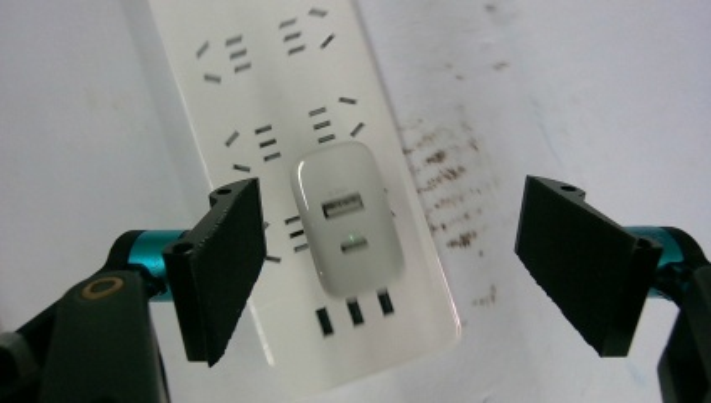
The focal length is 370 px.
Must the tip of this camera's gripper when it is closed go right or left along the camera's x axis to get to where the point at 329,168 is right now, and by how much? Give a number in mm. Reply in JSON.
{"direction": "left", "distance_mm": 20}

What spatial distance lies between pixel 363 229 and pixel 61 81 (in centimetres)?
17.4

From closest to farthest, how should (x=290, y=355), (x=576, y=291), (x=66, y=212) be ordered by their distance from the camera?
(x=576, y=291), (x=290, y=355), (x=66, y=212)

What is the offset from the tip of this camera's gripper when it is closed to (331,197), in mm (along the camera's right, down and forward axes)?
(-19, -10, 48)

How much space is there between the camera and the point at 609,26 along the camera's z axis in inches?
7.64

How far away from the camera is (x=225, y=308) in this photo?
0.259 feet

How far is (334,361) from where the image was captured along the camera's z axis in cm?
15.8

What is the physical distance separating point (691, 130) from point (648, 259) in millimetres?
183

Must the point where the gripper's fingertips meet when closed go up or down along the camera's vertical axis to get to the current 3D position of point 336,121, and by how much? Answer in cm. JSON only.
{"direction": "up", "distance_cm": 4.4}

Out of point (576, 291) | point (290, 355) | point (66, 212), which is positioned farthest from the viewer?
point (66, 212)

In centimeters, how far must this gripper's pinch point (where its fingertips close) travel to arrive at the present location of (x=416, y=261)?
5.4

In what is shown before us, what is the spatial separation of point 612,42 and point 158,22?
22.9 centimetres

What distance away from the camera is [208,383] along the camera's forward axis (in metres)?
0.18

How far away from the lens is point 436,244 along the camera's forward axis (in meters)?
0.19

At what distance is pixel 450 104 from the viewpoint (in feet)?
0.63

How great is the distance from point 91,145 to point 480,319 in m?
0.22

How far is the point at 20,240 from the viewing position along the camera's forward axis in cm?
18.4

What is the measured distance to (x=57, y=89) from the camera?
186mm

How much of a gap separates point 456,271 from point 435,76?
0.10 metres

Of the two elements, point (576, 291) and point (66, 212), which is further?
point (66, 212)

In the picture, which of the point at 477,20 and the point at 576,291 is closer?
the point at 576,291

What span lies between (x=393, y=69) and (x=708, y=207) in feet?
0.60

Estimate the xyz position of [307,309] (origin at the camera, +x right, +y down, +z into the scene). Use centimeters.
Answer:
(-2.0, 4.7, 15.8)

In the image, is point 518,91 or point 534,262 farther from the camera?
point 518,91

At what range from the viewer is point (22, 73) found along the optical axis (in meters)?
0.19

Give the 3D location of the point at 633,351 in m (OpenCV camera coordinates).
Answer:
(0.147, 0.078, 0.190)

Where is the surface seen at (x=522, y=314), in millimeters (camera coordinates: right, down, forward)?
(88, 59, 189)
